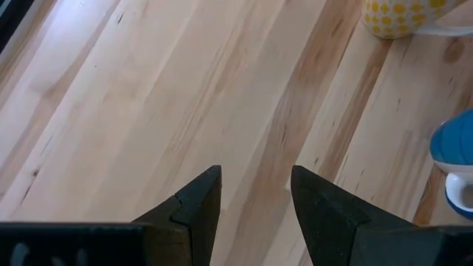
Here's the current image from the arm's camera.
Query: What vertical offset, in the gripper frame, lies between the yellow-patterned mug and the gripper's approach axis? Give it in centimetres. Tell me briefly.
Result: Should be 8.3 cm up.
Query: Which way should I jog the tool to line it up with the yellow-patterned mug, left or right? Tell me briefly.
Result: Right for the yellow-patterned mug.
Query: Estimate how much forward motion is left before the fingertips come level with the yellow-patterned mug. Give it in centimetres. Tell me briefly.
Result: Close to 15.4 cm.
